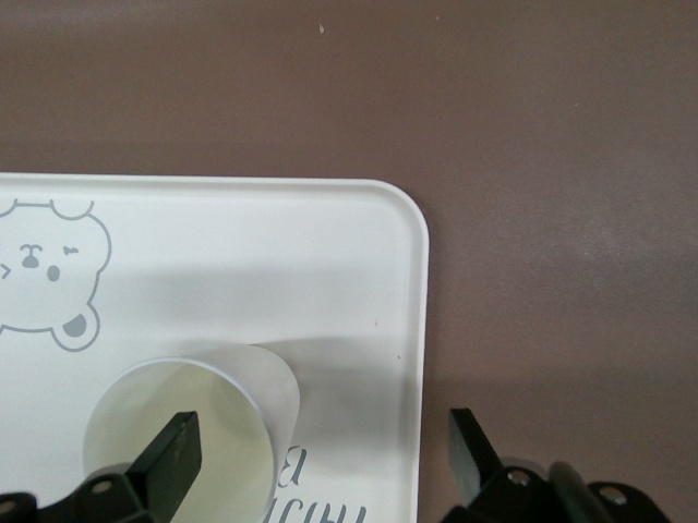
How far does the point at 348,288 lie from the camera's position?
9.15 inches

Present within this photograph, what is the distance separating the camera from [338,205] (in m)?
0.233

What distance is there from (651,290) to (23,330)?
36.0 centimetres

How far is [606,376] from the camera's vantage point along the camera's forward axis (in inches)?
8.68

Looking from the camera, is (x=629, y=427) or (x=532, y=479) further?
(x=629, y=427)

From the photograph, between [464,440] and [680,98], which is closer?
[464,440]

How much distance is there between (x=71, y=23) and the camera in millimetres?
257

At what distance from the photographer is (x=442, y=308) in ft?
0.757

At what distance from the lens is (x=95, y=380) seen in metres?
0.249

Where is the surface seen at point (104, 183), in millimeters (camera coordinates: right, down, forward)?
(-145, -47, 245)

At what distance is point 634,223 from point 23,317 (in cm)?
35.5

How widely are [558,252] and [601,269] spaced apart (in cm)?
2.4

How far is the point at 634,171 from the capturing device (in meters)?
0.221

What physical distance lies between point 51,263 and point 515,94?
0.942ft

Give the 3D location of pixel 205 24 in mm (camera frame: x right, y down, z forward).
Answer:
(-87, -142, 248)

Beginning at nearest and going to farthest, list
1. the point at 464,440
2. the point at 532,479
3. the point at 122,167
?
the point at 532,479
the point at 464,440
the point at 122,167

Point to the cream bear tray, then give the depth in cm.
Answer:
(274, 251), 23.7 cm

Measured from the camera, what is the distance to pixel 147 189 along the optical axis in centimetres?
24.5
